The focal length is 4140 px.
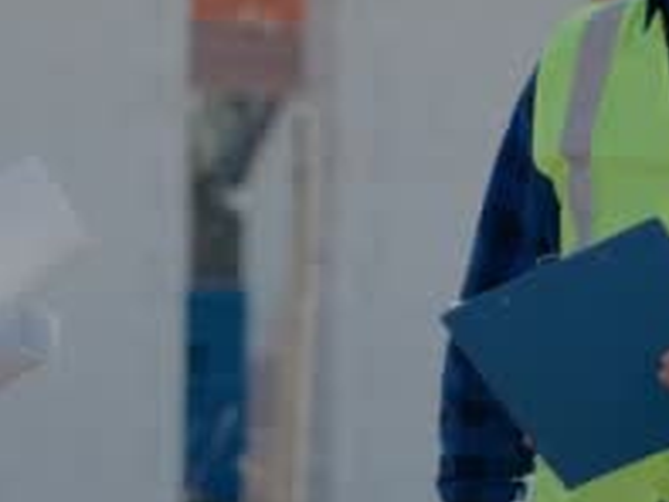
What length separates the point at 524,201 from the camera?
4.50m

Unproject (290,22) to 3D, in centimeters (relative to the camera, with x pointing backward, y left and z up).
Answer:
(-1968, 21, 109)

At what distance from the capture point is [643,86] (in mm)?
4339

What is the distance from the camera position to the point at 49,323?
412 centimetres

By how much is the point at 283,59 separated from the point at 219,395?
1799 mm

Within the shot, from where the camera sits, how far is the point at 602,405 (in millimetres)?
3778

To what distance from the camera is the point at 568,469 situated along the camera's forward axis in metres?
3.82

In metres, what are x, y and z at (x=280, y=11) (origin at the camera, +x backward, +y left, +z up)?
(-19.42, 0.26, 1.12)

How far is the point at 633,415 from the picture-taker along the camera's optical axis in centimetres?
377

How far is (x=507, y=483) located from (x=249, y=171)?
2583 cm

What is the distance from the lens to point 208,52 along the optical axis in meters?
19.6

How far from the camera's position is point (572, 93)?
4414 mm

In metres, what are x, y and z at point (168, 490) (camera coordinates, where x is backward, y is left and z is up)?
(-13.95, 0.56, -0.81)

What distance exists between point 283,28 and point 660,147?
1561cm

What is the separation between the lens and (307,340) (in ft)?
38.9
